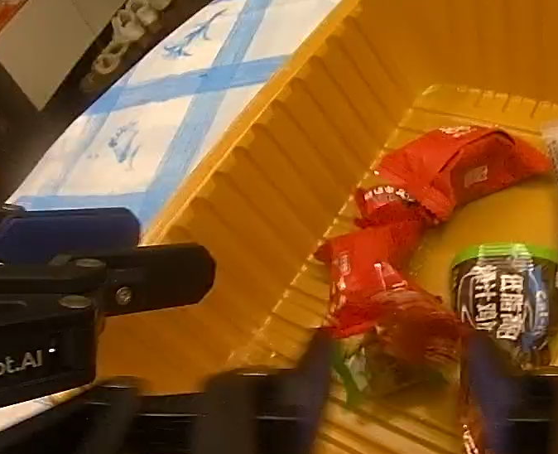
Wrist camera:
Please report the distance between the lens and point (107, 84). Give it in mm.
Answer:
2123 millimeters
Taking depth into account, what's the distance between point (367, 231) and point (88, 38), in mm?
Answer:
2224 millimeters
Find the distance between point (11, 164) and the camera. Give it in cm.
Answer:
207.3 centimeters
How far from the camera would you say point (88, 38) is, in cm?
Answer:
221.6 centimeters
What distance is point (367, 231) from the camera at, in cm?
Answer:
25.5 centimeters
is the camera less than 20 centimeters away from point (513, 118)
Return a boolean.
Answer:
False
